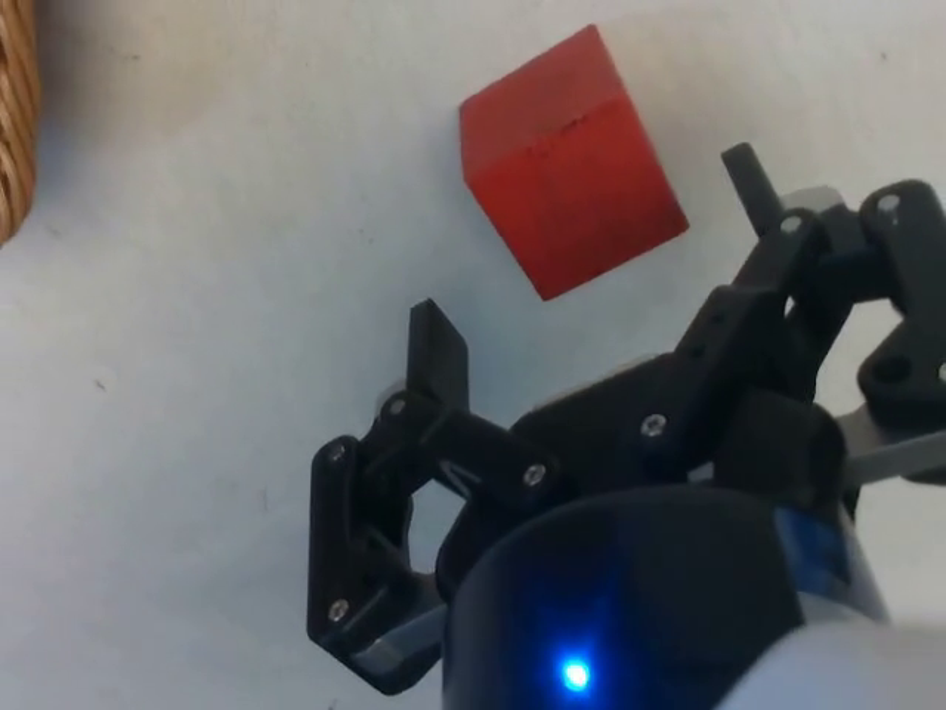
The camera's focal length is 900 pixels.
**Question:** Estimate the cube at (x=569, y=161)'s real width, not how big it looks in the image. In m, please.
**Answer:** About 0.047 m.

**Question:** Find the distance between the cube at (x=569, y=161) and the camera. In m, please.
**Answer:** The camera is 0.243 m from the cube at (x=569, y=161).

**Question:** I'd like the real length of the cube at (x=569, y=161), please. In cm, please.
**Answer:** It comes to about 6.7 cm.

